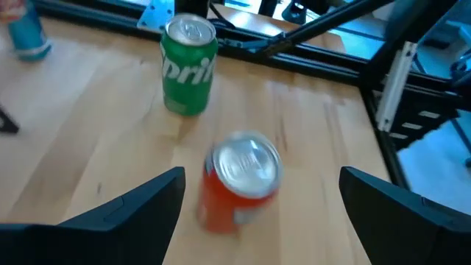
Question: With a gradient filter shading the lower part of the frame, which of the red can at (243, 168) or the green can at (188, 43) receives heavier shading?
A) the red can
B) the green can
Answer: A)

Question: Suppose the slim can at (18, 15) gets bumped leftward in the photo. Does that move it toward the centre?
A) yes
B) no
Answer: B)

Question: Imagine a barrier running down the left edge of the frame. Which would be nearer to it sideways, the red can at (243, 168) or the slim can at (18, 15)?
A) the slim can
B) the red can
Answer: A)

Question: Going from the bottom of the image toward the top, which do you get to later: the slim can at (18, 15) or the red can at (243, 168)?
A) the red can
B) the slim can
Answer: B)

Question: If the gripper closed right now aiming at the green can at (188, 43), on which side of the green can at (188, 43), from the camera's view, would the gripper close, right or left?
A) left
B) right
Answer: B)

